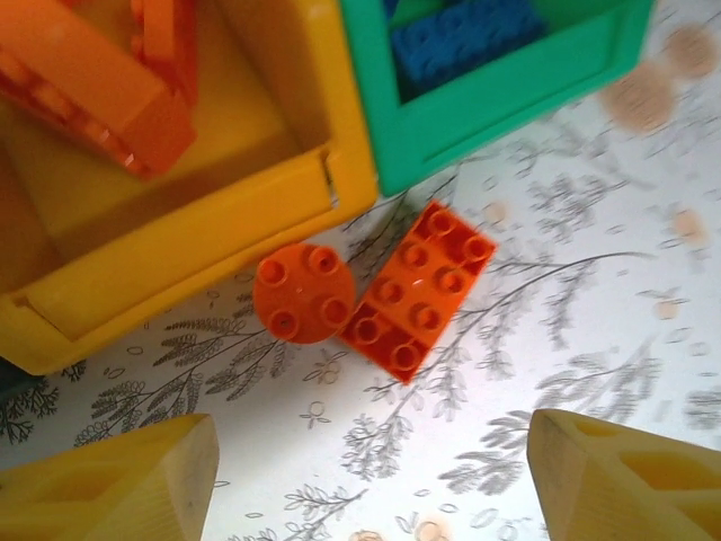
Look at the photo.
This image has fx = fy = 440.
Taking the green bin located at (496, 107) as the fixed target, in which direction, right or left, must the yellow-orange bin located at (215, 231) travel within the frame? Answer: right
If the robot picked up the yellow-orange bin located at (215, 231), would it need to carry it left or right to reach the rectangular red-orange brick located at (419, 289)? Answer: right
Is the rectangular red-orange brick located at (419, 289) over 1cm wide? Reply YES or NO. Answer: YES
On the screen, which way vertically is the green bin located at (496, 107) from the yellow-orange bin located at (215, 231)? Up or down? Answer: up
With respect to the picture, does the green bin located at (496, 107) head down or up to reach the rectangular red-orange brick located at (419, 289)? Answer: down
